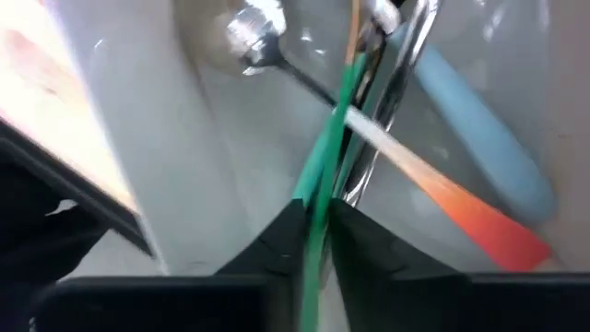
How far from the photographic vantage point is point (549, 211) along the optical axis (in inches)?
4.00

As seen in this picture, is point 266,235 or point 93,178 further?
point 93,178

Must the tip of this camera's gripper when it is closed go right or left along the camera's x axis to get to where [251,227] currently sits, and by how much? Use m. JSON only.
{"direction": "left", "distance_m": 0.031}

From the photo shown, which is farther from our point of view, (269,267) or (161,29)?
(161,29)

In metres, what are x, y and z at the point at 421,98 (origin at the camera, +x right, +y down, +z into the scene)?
(0.045, -0.023, 0.104)

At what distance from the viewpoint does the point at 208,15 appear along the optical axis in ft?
0.372

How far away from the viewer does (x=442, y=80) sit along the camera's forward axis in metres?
0.098

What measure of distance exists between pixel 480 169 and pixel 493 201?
0.015 meters

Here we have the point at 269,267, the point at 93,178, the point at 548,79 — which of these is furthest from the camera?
the point at 93,178

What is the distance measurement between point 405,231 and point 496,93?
2.41 inches

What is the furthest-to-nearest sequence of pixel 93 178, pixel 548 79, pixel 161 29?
pixel 93 178, pixel 161 29, pixel 548 79

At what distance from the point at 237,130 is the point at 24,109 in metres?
0.128

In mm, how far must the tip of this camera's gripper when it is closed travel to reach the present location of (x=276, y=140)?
37

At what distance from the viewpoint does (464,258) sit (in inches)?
4.79

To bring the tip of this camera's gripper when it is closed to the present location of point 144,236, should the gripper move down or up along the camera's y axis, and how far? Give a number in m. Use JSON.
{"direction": "down", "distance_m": 0.022}

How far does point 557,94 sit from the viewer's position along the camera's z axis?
93 millimetres

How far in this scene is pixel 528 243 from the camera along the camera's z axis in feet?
0.334

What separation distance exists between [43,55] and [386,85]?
6.44 inches

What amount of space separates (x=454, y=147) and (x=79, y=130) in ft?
0.590

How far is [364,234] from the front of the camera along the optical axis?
0.075 m

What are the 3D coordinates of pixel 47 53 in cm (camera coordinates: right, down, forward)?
(-12.1, -5.4, 14.6)

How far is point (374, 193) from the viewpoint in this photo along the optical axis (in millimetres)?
119

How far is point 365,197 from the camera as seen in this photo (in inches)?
4.78

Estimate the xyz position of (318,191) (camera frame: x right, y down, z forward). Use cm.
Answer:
(0.9, 1.0, 10.9)

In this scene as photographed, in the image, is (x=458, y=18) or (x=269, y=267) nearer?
(x=269, y=267)

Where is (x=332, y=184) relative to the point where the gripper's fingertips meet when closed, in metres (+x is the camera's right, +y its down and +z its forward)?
(0.004, -0.011, -0.001)
